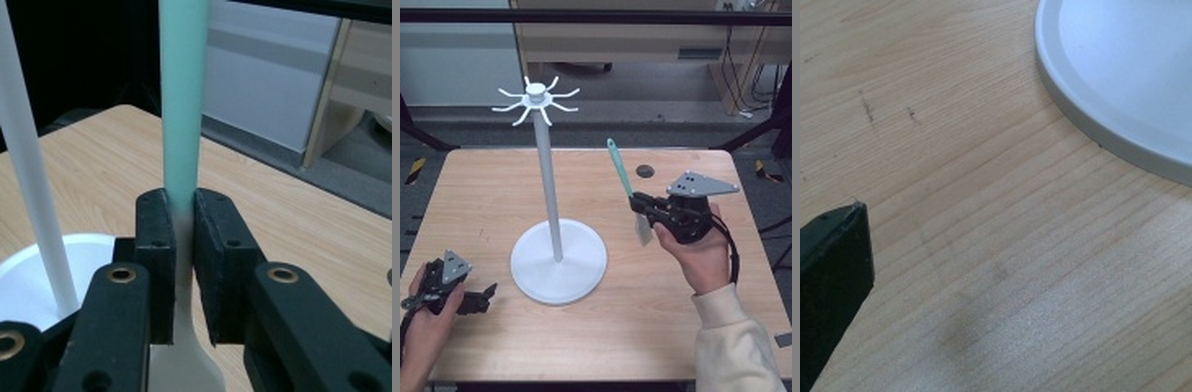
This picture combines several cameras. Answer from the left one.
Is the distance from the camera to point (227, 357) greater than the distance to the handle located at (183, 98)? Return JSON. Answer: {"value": true}
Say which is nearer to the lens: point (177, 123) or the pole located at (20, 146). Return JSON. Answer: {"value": "point (177, 123)"}
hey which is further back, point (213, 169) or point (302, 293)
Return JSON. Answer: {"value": "point (213, 169)"}
